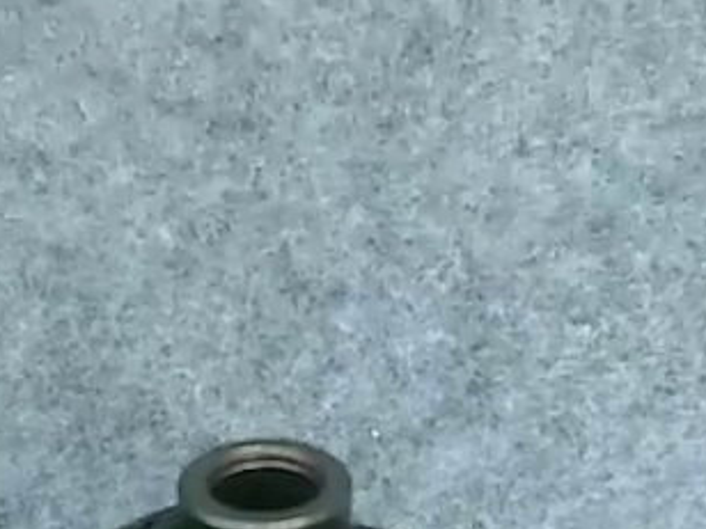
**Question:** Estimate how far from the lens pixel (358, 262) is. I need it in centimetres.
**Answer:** 16.2 cm.

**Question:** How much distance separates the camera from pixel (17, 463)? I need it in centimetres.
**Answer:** 15.9 cm.

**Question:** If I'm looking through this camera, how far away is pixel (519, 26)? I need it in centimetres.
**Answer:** 16.5 cm.

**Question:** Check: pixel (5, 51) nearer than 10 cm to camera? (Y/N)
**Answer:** N.

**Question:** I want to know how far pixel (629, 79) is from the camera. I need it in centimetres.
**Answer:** 16.4 cm.

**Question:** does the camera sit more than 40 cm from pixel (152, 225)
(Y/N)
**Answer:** N.

